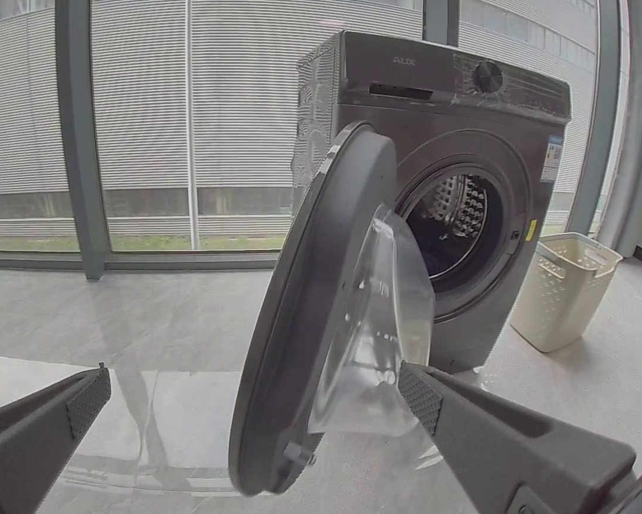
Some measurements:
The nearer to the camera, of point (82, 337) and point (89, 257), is point (82, 337).
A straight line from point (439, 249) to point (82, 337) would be 113.3 cm long.
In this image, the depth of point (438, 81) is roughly 48.6 cm.
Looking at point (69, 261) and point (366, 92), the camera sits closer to point (366, 92).
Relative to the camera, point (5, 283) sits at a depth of 91.1 cm.
